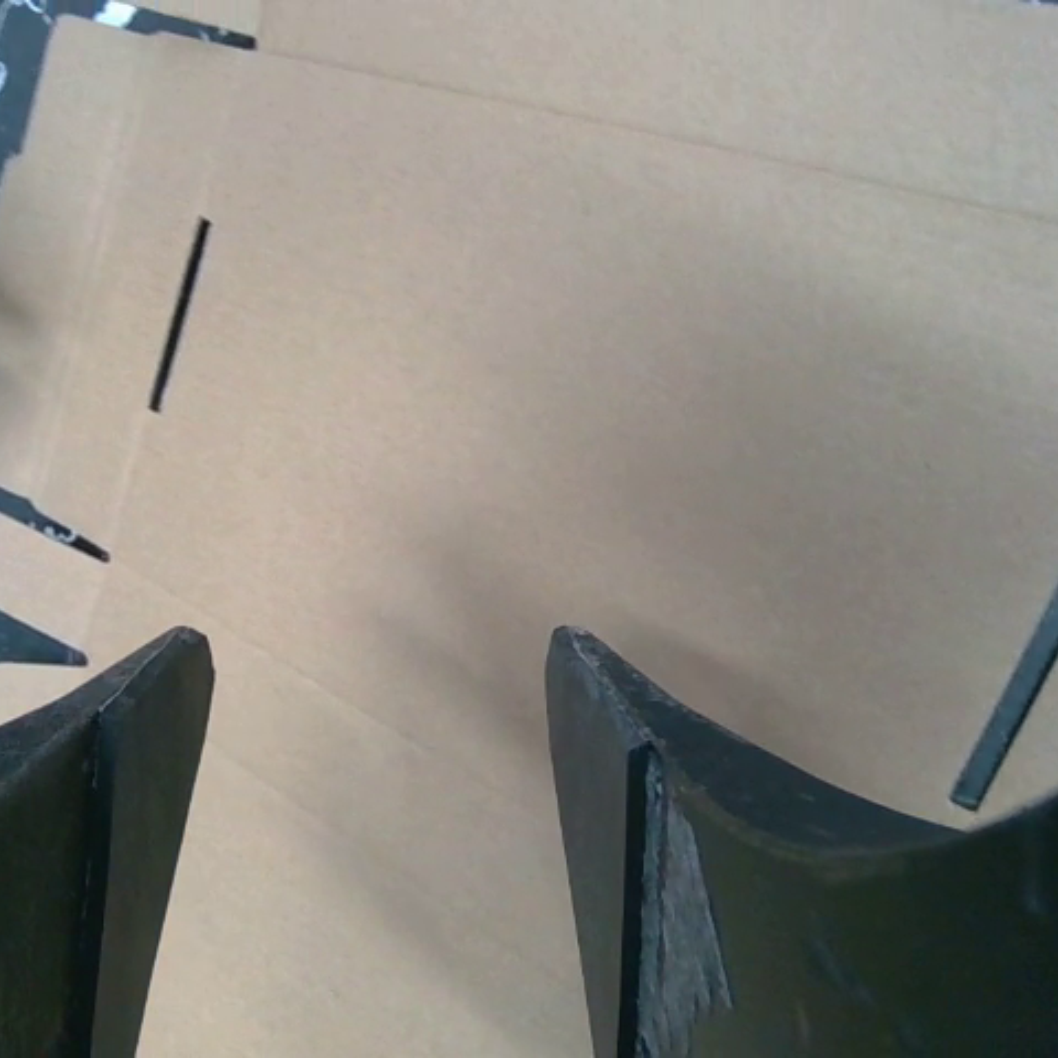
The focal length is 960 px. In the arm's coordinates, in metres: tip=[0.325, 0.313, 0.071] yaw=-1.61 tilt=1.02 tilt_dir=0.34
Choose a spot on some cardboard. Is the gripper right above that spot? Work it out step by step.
Cardboard: pixel (713, 386)
Where the gripper would land: (515, 634)
Gap right in the picture ≈ 0.041 m
Gap up in the picture ≈ 0.047 m
Picture right, in the arm's axes = (cos(yaw), sin(yaw)) = (cos(-1.61), sin(-1.61)) = (-0.039, -0.999)
Picture up, in the arm's axes = (-sin(yaw), cos(yaw)) = (0.999, -0.039)
Move = gap right * picture right + gap up * picture up = 0.041 * (-0.039, -0.999) + 0.047 * (0.999, -0.039) = (0.045, -0.043) m
Goal = tip + move = (0.325, 0.313) + (0.045, -0.043) = (0.370, 0.270) m
Distance to move = sqrt(0.045^2 + (-0.043)^2) = 0.062 m
Lined up (within 0.02 m)? 0.062 >= 0.02, so no
